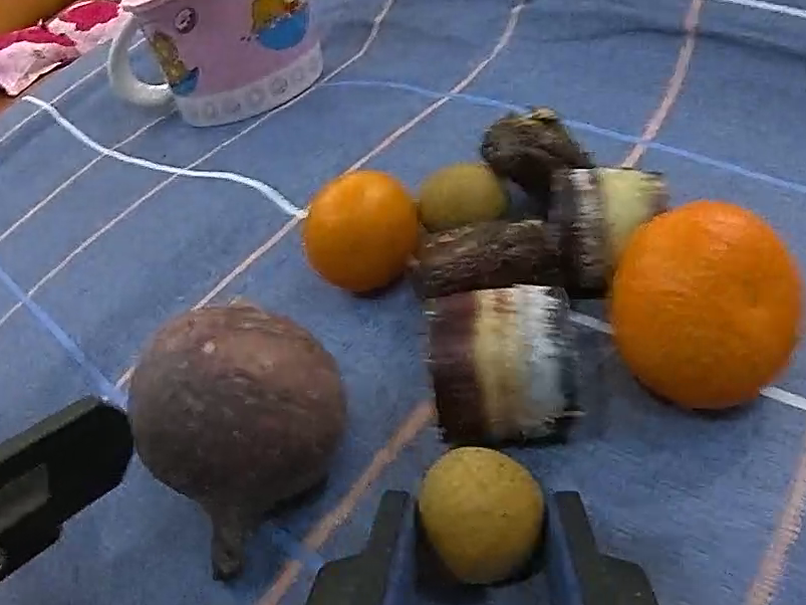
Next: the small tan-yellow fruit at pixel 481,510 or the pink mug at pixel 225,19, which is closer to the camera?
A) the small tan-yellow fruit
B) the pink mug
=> A
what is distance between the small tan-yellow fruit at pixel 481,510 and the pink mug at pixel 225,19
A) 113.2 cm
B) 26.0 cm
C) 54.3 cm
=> B
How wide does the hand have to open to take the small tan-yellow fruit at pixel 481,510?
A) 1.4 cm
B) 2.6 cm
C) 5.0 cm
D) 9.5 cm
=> B
